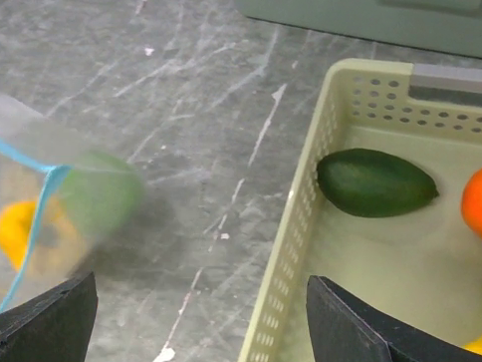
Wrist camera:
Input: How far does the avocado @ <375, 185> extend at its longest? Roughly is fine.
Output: 10 cm
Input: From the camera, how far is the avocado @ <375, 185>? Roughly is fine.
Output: 35 cm
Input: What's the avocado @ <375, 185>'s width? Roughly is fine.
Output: 5 cm
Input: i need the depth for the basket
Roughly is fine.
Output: 37 cm
